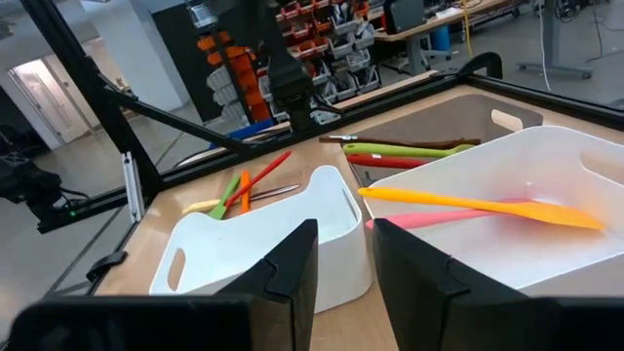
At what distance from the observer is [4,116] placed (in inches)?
161.07

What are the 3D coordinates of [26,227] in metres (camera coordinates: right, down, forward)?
(-2.950, 0.519, 3.209)

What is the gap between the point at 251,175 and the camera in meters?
0.630

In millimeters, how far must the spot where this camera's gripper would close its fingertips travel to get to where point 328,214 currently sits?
278

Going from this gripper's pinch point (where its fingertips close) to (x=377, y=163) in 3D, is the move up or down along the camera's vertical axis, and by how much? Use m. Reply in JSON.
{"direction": "up", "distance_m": 0.035}

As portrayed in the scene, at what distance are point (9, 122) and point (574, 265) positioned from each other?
5.782 meters

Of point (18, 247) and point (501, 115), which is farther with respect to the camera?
point (18, 247)

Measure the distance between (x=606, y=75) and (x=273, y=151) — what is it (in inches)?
109.68

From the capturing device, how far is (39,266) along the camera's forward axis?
7.784 feet

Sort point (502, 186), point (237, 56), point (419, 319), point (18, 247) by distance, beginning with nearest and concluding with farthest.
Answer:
point (419, 319)
point (502, 186)
point (237, 56)
point (18, 247)

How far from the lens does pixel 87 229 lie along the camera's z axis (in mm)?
2696

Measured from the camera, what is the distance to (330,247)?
25.7cm

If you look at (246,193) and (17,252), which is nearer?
(246,193)

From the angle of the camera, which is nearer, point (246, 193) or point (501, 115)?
point (501, 115)

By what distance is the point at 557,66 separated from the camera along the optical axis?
2.528 m

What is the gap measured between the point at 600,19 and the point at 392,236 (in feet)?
14.340

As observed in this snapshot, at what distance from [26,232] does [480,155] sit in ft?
13.623

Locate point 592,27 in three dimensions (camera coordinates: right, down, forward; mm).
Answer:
(2721, -1457, 3047)

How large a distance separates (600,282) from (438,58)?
3907 mm

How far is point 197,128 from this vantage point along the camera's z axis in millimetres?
668

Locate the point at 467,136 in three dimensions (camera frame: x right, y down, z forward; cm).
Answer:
(21.4, -5.6, 43.5)

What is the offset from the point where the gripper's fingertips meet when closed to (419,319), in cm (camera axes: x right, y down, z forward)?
(1.3, 1.3, -4.0)

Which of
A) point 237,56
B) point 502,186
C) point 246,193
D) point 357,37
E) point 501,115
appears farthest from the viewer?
point 237,56

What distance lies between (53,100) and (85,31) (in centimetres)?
104.3

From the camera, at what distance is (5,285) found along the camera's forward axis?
2.275 metres

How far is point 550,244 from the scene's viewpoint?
0.274 metres

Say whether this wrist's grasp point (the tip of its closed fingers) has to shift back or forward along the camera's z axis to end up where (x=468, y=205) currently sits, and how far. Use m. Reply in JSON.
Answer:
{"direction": "forward", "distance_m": 0.173}
